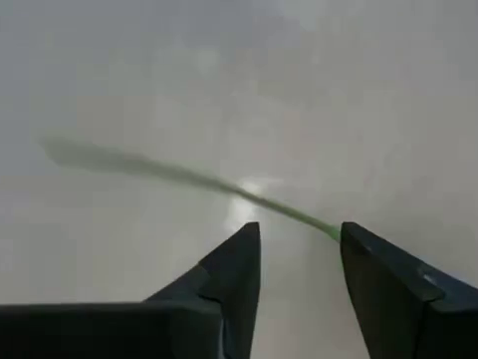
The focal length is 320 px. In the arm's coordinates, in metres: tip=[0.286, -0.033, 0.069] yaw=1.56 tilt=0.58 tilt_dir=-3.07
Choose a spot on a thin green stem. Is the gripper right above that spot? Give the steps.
Thin green stem: pixel (278, 207)
Spot straight below the gripper: (296, 246)
Offset right in the picture ≈ -0.010 m
Offset up in the picture ≈ 0.022 m
Picture right, in the arm's axes = (cos(yaw), sin(yaw)) = (cos(1.56), sin(1.56)) = (0.011, 1.000)
Picture up, in the arm's axes = (-sin(yaw), cos(yaw)) = (-1.000, 0.011)
Move = offset right × picture right + offset up × picture up = -0.010 × (0.011, 1.000) + 0.022 × (-1.000, 0.011) = (-0.022, -0.010) m
Goal = tip + move = (0.286, -0.033) + (-0.022, -0.010) = (0.264, -0.043) m
Length of the move = √((-0.022)² + (-0.010)²) = 0.024 m
Lined up (within 0.02 m)? 0.024 ≥ 0.02, so no
